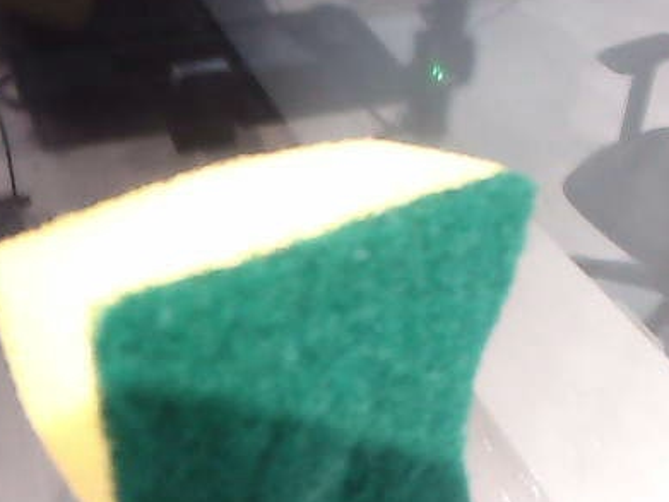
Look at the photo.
> How far off is the sponge seen at (303, 408) from whoever took this picture?
It's 3.2 inches away.
> Can you measure the sponge seen at (303, 408) to the surface at (197, 297)?
roughly 0.7 inches
> I'd like the distance from the camera to the surface at (199, 372).
Around 2.9 inches.
> Distance of the surface at (486, 444) from the lens?
29.2 inches or so.
> Could you estimate how far the surface at (420, 268) is from the camera?
Its depth is about 3.4 inches.
> Distance of the surface at (481, 237) from camera < 6 inches?
yes
> Guess how far the surface at (197, 297) is from the lens.
The depth is 2.9 inches.
